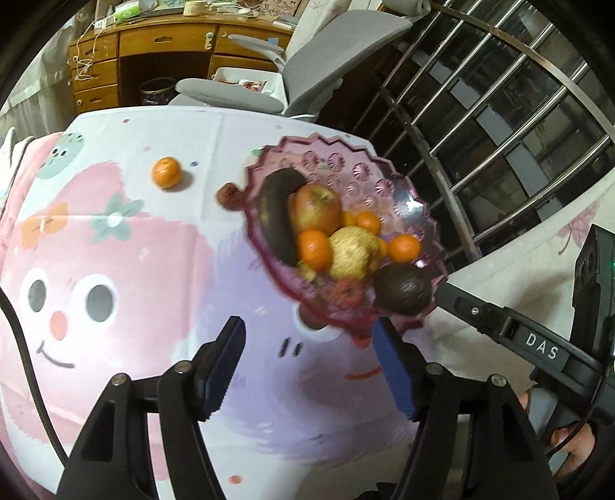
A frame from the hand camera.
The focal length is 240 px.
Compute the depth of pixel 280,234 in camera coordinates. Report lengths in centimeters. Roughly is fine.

21 cm

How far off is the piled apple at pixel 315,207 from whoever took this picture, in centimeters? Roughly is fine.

25 cm

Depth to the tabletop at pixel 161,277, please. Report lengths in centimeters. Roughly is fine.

22 cm

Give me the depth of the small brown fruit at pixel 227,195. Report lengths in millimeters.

261 mm

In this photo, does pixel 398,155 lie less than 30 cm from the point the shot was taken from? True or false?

false

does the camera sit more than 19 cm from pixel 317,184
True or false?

true

